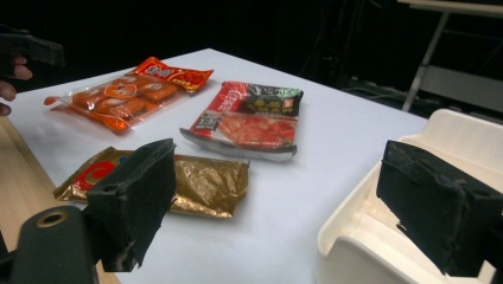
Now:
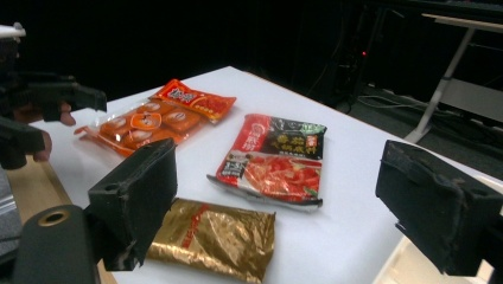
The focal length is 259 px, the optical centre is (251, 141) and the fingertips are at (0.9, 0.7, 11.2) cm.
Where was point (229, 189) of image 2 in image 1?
[203, 142]
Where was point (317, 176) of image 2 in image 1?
[292, 129]
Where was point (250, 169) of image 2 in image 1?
[225, 123]
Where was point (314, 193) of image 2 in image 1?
[289, 142]
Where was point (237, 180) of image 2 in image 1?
[211, 132]
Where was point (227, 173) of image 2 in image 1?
[200, 127]
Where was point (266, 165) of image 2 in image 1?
[240, 119]
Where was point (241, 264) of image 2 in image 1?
[212, 203]
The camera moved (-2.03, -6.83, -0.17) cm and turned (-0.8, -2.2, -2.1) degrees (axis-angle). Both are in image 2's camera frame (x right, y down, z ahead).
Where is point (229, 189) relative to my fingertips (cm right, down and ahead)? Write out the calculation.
Same point in image 1: (203, 142)
Lens distortion: small
Corrected for the turn = (203, 142) rotated by (0.8, 2.2, 2.1) degrees = (213, 137)
Parallax in y = 137 - 189 = -52 px
Pixels from centre = 137 - 141 = -4 px
Depth = (focal length · move down - pixels from centre · move ahead) / parallax = (259 · (-6.83) - (-4) · (-0.17)) / (-52) = (-1768.97 - 0.68) / (-52) = -1769.65 / (-52) = 34.0 cm
Right of the camera = (x - centre x) · depth / focal length = (229 - 251) · 34.0 / 259 = -2.9 cm
Down from the camera = (y - centre y) · depth / focal length = (189 - 141) · 34.0 / 259 = 6.3 cm
From the fingertips = (right, down, depth) - fingertips = (-2.9, 6.3, 34.0) - (0.9, 0.7, 11.2) = (-3.8, 5.6, 22.8) cm
Between the fingers? no
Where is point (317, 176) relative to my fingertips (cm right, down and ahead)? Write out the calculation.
Same point in image 1: (292, 129)
Lens distortion: small
Corrected for the turn = (292, 129) rotated by (0.8, 2.2, 2.1) degrees = (303, 127)
Parallax in y = 127 - 176 = -49 px
Pixels from centre = 127 - 141 = -14 px
Depth = (focal length · move down - pixels from centre · move ahead) / parallax = (259 · (-6.83) - (-14) · (-0.17)) / (-49) = (-1768.97 - 2.38) / (-49) = -1771.35 / (-49) = 36.1 cm
Right of the camera = (x - centre x) · depth / focal length = (317 - 251) · 36.1 / 259 = 9.2 cm
Down from the camera = (y - centre y) · depth / focal length = (176 - 141) · 36.1 / 259 = 4.9 cm
From the fingertips = (right, down, depth) - fingertips = (9.2, 4.9, 36.1) - (0.9, 0.7, 11.2) = (8.3, 4.2, 24.9) cm
Between the fingers? no
